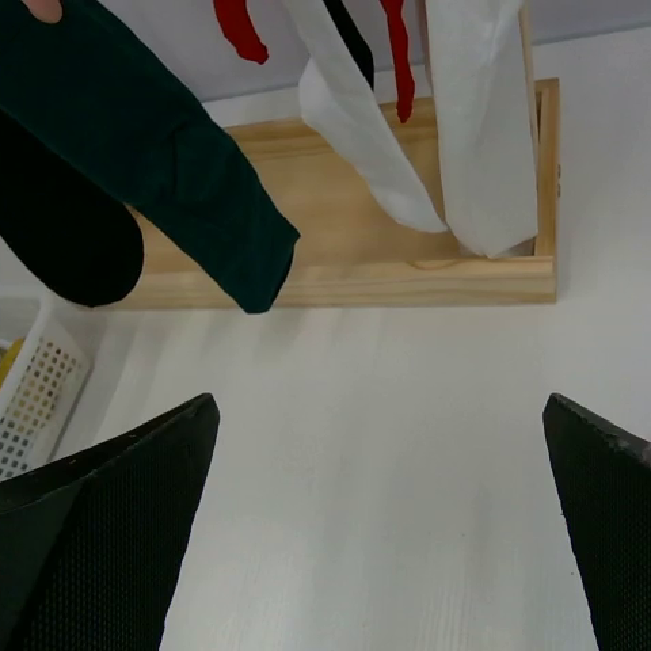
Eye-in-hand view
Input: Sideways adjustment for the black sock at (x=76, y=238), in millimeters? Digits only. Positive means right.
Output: -231
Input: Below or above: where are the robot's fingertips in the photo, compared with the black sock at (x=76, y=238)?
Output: below
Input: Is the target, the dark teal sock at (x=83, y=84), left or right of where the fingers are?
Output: left
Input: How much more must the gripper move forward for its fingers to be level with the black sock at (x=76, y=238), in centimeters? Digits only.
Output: 22.5
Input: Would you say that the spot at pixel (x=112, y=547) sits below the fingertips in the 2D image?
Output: yes
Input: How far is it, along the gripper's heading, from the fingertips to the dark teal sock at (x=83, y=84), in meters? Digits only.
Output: 0.192
